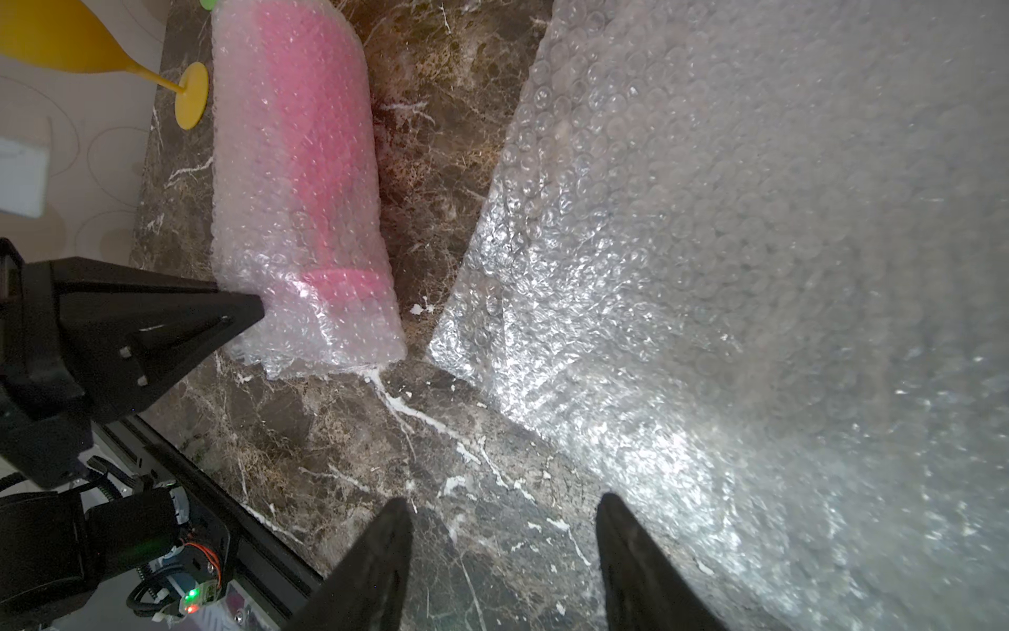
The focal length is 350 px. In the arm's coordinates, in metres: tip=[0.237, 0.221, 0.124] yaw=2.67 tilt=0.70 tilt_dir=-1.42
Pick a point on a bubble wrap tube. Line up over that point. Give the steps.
Bubble wrap tube: at (305, 163)
Spot straight below the gripper: (592, 431)
Gap right in the picture ≈ -0.152 m
Gap up in the picture ≈ 0.144 m
Picture right, in the arm's axes = (cos(yaw), sin(yaw)) = (cos(2.67), sin(2.67)) = (-0.891, 0.454)
Picture up, in the arm's axes = (-sin(yaw), cos(yaw)) = (-0.454, -0.891)
Move = gap right × picture right + gap up × picture up = -0.152 × (-0.891, 0.454) + 0.144 × (-0.454, -0.891) = (0.070, -0.197) m
Target = tip + move = (0.237, 0.221) + (0.070, -0.197) = (0.307, 0.024) m
Distance to move = √(0.070² + (-0.197)²) = 0.209 m
Lined up before the move (within 0.02 m)? 0.209 ≥ 0.02, so no
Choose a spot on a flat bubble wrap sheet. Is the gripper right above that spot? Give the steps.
Flat bubble wrap sheet: at (764, 272)
Spot straight below the gripper: (592, 431)
Gap right in the picture ≈ 0.077 m
Gap up in the picture ≈ 0.072 m
Picture right, in the arm's axes = (cos(yaw), sin(yaw)) = (cos(2.67), sin(2.67)) = (-0.891, 0.454)
Picture up, in the arm's axes = (-sin(yaw), cos(yaw)) = (-0.454, -0.891)
Move = gap right × picture right + gap up × picture up = 0.077 × (-0.891, 0.454) + 0.072 × (-0.454, -0.891) = (-0.101, -0.029) m
Target = tip + move = (0.237, 0.221) + (-0.101, -0.029) = (0.136, 0.192) m
Distance to move = √((-0.101)² + (-0.029)²) = 0.105 m
Lined up (within 0.02 m)? 0.105 ≥ 0.02, so no
